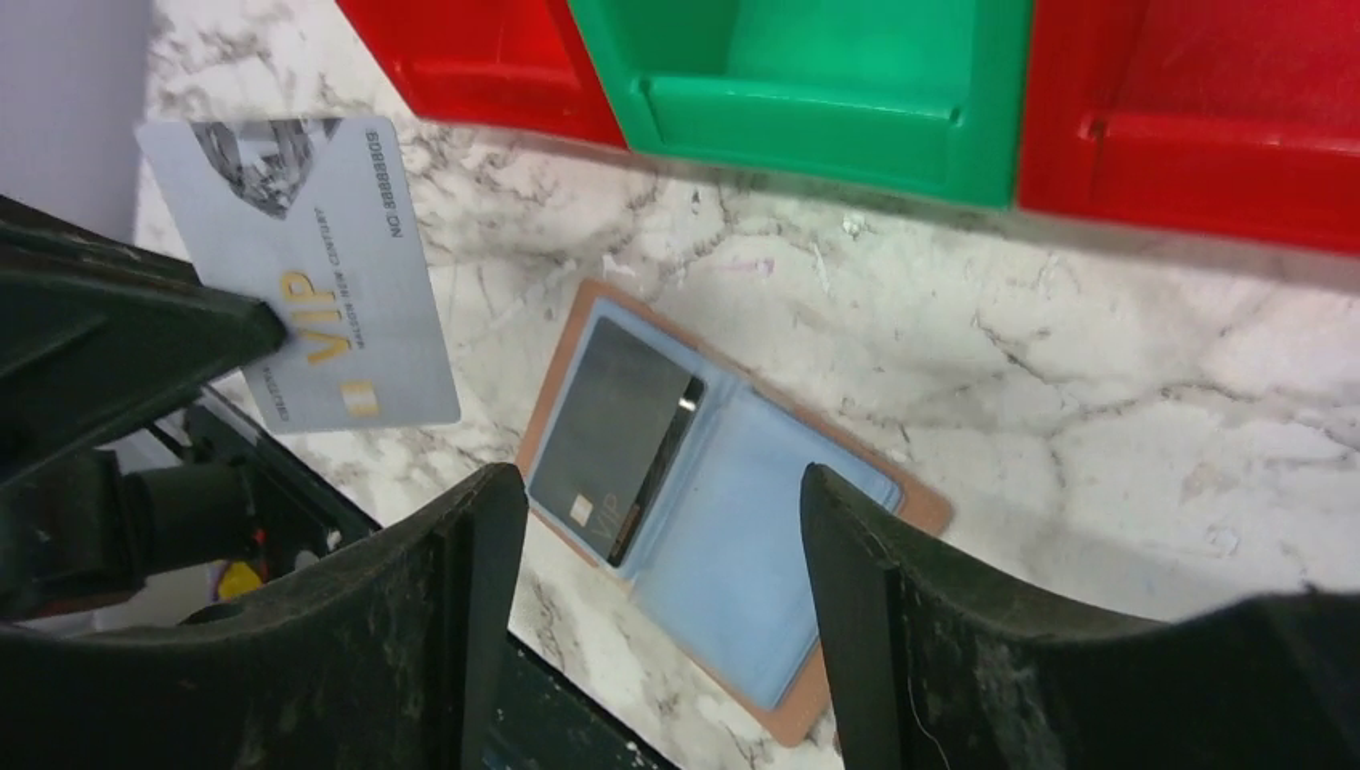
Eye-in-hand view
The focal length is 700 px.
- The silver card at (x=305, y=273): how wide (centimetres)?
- Around 5.1 cm
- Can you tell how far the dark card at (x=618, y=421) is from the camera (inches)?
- Around 10.5 in
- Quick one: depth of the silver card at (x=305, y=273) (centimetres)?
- Around 16.7 cm
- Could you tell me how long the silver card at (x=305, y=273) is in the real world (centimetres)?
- Around 8.2 cm
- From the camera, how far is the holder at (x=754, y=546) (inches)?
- Around 9.4 in
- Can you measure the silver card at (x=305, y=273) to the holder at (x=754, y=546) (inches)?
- Around 6.2 in
